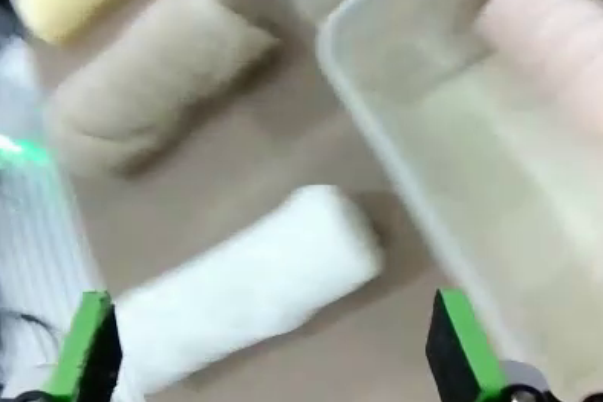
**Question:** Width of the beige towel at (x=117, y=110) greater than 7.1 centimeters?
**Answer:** Yes

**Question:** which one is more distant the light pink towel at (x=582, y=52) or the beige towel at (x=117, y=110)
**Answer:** Farther: the beige towel

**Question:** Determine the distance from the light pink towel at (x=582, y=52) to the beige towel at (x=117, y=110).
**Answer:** They're about 35.8 centimeters apart.

